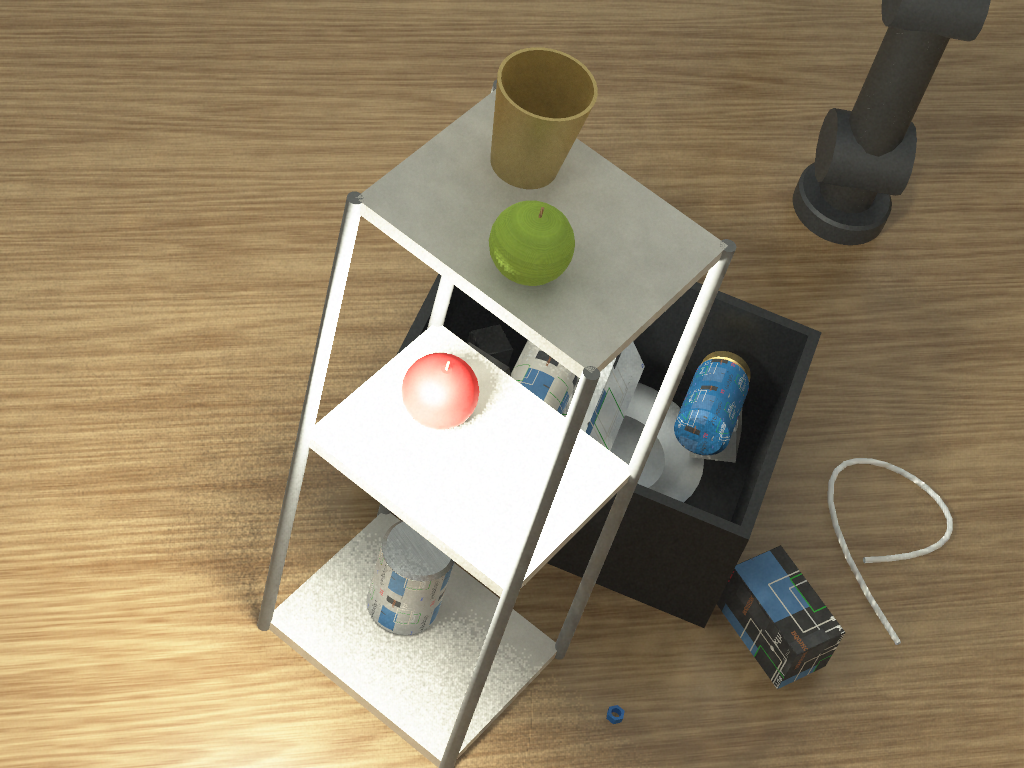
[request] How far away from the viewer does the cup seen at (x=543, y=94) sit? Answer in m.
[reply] The cup seen at (x=543, y=94) sits about 1.82 meters away.
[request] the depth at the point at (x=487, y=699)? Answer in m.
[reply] 2.26 meters.
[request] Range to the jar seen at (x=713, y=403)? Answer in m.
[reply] Roughly 2.38 meters from the viewpoint.
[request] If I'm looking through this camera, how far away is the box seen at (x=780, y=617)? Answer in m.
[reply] Depth: 2.32 meters.
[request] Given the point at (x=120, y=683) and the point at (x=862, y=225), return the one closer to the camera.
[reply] the point at (x=120, y=683)
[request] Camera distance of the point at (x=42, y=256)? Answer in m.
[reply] 2.51 meters, roughly.
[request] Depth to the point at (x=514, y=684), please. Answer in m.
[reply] Close to 2.28 meters.
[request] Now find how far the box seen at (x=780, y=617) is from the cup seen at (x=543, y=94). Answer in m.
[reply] It comes to 0.74 meters.
